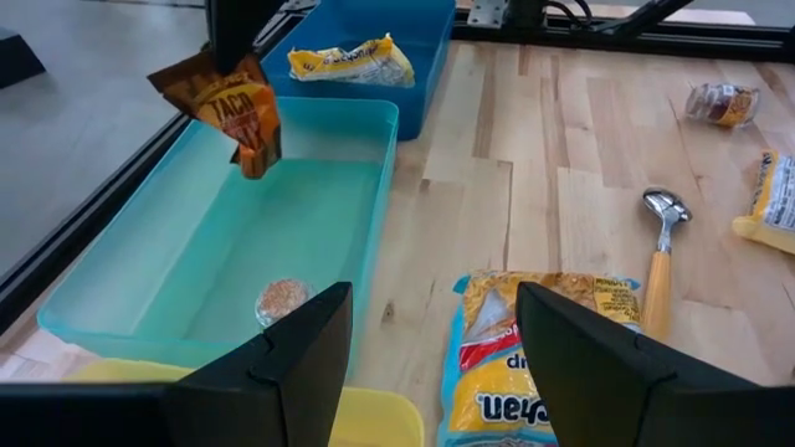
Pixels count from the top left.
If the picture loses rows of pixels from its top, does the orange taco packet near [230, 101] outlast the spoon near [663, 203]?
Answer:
no
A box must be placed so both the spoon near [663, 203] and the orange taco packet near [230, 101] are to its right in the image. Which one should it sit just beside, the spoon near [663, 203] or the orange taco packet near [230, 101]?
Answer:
the orange taco packet
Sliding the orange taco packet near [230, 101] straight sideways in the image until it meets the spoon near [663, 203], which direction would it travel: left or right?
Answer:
right
